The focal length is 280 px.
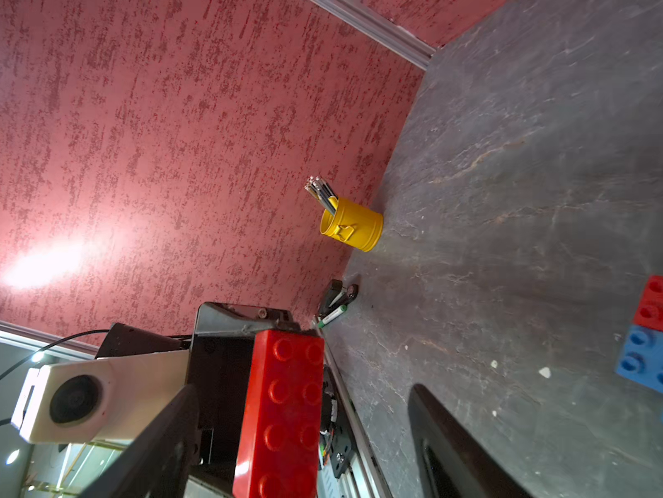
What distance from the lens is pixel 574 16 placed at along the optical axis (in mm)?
367

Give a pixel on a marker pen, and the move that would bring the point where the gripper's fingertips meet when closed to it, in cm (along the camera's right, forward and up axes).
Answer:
(333,314), offset (1.0, 60.0, -10.1)

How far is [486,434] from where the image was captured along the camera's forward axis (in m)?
0.300

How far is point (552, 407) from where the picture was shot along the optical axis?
0.852ft

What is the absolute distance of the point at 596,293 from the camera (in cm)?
25.9

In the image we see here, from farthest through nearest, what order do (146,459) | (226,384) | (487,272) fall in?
(487,272) > (226,384) > (146,459)

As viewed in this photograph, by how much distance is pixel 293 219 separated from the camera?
2.508 ft

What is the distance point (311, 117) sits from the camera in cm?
71.4

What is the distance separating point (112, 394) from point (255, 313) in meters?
0.089

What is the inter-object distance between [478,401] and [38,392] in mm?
364

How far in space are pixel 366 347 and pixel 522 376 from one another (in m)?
0.289

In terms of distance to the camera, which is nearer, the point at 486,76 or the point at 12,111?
the point at 486,76

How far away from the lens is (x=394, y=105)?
2.497 ft

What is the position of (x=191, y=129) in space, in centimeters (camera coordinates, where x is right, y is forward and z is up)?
(-34.7, 64.9, 27.5)

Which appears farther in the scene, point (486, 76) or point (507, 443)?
point (486, 76)

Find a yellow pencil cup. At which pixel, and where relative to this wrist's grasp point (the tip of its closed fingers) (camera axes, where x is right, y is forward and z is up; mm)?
(353, 224), offset (53, 515, 98)

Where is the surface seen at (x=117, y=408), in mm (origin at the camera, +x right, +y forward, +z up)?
(-121, 146, -84)

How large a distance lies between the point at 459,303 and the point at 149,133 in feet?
2.403

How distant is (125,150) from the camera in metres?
0.625
